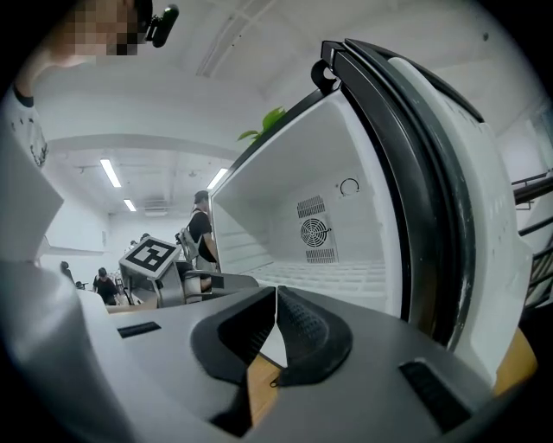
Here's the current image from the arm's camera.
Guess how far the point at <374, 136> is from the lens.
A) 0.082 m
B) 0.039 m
A
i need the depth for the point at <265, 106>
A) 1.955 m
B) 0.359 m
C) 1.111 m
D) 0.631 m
A
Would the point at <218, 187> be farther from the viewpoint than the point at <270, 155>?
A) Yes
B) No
A
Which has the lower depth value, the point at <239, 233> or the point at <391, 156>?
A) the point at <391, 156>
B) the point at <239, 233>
A
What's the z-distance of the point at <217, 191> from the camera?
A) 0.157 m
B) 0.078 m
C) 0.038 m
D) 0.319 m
D
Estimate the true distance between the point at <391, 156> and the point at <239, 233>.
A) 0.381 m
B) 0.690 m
A
